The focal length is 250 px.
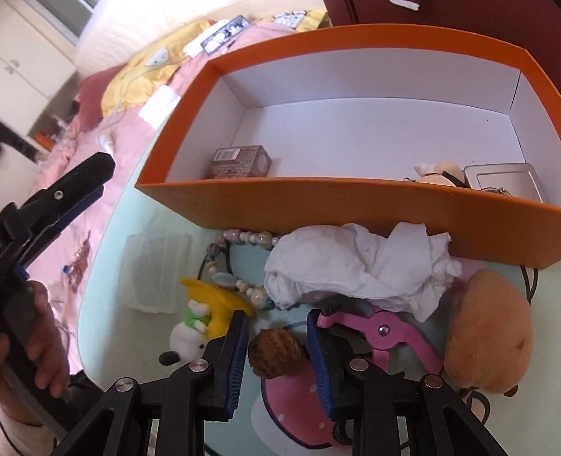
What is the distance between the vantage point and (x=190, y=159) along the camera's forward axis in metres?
0.17

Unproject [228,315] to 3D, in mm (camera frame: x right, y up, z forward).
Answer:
(-28, -46, 124)

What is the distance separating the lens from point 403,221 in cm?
9.4

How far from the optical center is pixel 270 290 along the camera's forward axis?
11.1 centimetres

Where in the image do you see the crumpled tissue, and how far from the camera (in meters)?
[357, 265], 0.091 meters

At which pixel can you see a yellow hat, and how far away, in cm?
(221, 312), 12.4 cm

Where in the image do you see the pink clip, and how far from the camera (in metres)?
(382, 328), 0.101 metres

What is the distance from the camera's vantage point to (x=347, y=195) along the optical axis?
88 mm

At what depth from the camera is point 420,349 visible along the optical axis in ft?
0.30

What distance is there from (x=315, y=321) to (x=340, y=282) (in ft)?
0.09

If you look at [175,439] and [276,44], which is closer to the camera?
[175,439]

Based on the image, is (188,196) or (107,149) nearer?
(188,196)

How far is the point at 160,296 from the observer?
178 mm

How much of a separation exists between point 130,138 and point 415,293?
72.5cm

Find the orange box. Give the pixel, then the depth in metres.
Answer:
[357,209], 0.095 metres

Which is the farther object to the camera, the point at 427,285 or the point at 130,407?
the point at 427,285

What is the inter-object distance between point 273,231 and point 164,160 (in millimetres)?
84

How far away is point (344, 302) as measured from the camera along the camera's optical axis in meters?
0.12

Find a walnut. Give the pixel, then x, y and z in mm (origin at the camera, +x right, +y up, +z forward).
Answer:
[274, 353], at (-2, -57, 104)

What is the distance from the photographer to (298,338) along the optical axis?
0.416ft

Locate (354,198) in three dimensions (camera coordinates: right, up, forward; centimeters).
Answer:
(2.7, 1.1, 8.8)

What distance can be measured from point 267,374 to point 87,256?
1.703 feet
